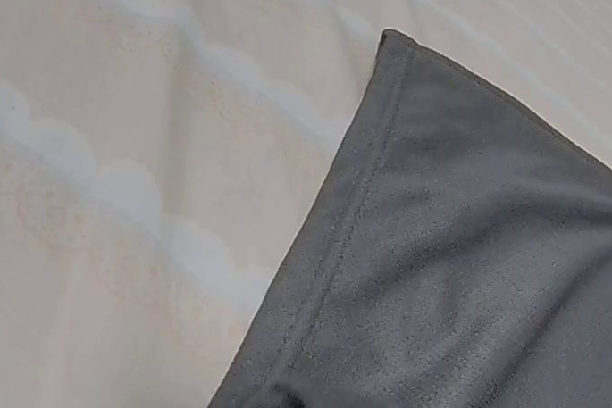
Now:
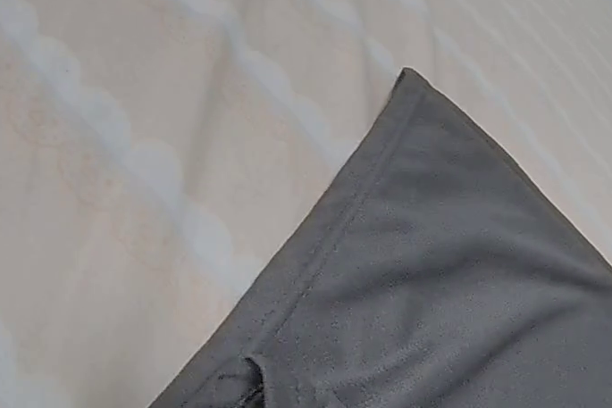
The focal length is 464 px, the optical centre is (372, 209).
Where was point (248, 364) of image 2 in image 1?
[279, 391]
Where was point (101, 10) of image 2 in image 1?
[41, 37]
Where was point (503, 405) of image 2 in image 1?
[572, 372]
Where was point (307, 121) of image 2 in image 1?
[290, 107]
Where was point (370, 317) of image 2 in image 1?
[405, 306]
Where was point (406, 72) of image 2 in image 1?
[388, 34]
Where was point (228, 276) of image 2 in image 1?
[234, 295]
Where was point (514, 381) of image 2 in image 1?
[578, 342]
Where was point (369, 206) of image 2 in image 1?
[378, 184]
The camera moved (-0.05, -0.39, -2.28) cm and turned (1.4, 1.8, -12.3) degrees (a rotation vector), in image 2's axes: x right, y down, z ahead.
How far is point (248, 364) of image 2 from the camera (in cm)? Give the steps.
Same point in image 1: (279, 391)
Lens distortion: too large to triangulate
Depth by eye ≈ 13.9 cm
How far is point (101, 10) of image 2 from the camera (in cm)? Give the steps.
Same point in image 1: (41, 37)
Lens distortion: too large to triangulate
Depth by eye ≈ 16.5 cm
